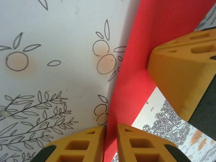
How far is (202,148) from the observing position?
0.209 metres

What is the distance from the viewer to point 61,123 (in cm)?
7.5

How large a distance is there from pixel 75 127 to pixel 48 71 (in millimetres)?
38

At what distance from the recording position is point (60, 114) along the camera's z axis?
0.073 m

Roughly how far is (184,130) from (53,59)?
0.536ft

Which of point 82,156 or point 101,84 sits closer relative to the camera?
point 82,156

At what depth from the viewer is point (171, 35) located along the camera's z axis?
3.47 inches

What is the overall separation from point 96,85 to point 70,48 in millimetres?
26

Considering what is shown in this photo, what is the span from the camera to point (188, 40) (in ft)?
0.257

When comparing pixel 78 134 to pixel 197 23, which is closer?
pixel 78 134

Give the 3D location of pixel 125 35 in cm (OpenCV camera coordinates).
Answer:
(1.1, -2.6, 7.6)

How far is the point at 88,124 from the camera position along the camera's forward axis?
0.084 meters

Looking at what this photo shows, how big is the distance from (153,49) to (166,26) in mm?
17

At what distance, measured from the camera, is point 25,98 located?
0.062 meters

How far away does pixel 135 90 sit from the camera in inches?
3.60

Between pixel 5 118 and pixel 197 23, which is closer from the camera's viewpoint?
pixel 5 118

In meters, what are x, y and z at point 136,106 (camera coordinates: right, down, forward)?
(0.022, 0.019, 0.098)

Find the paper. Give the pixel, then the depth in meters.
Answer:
(135,77), 0.087 meters
